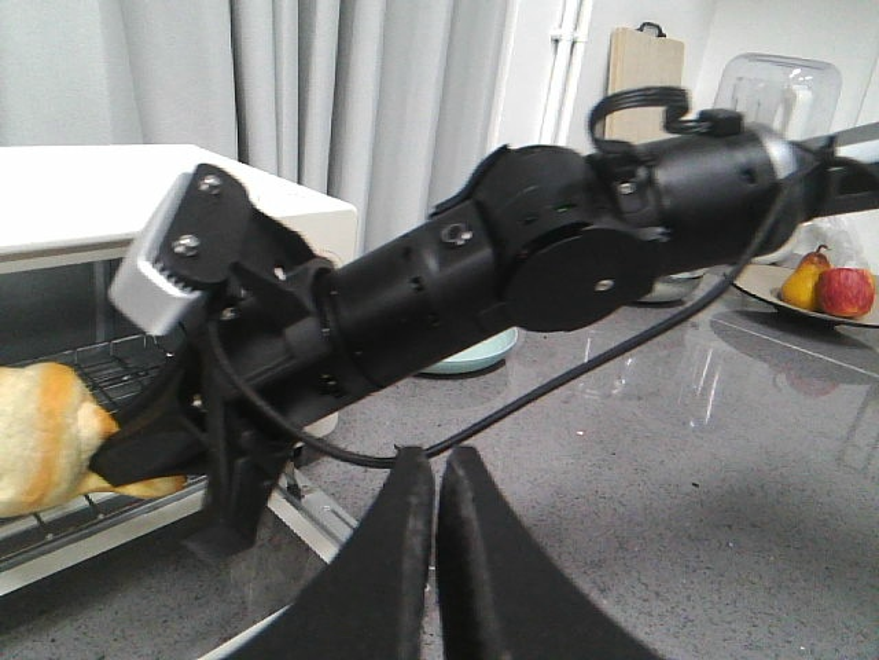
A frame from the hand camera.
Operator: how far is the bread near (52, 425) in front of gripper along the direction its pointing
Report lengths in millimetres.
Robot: Roughly 161 millimetres
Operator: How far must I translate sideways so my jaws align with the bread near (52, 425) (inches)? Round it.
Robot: Left by 6 inches
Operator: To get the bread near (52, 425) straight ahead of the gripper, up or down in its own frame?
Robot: Down
